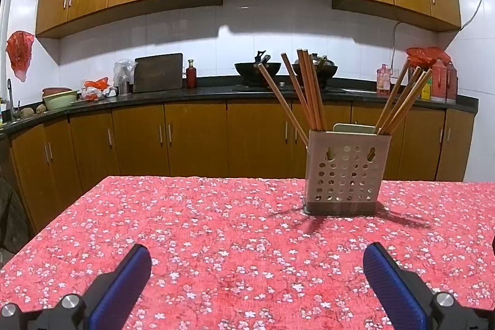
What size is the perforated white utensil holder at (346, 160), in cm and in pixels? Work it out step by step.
Real size ≈ 15.7 cm
Opposite edges: (343, 215), (351, 124)
Apparent size = sqrt((351 - 343)^2 + (215 - 124)^2) = 91 px
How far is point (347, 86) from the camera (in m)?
1.960
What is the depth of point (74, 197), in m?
1.536
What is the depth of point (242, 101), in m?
1.453
